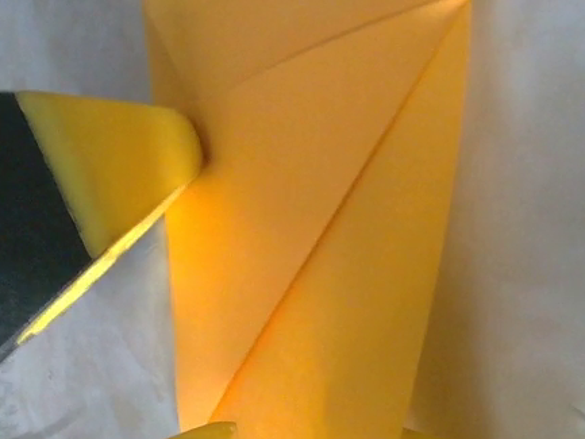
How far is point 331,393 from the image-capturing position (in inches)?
4.06

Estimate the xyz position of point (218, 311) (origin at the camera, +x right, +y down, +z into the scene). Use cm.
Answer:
(-1.9, 2.3, 13.4)

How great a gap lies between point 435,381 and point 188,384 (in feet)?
0.26

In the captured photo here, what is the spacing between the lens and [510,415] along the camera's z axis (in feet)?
0.26

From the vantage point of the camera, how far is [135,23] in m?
0.16

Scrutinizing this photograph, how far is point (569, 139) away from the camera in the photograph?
0.07 meters

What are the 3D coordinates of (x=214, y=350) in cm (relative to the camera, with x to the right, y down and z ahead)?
(-2.0, 3.4, 13.6)

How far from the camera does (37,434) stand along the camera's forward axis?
0.849 ft

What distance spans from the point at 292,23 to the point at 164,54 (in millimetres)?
51

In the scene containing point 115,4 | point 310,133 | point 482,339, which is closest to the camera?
point 482,339

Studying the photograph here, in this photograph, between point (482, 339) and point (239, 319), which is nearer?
point (482, 339)

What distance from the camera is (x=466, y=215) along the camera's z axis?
0.08 meters

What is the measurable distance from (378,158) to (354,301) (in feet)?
0.09

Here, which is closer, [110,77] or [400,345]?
[400,345]

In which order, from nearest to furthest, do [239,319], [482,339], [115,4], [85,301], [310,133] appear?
[482,339], [310,133], [239,319], [115,4], [85,301]

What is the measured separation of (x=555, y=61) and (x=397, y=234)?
0.04 m

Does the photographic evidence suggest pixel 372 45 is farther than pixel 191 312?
No

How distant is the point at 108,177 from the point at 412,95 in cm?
6.2

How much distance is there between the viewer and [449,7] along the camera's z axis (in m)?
0.08

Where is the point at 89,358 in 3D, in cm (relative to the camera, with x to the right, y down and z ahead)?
(-7.7, 5.3, 20.1)

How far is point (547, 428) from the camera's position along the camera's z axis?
0.08m

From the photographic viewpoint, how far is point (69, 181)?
0.343 feet

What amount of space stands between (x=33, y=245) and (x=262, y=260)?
1.84 inches
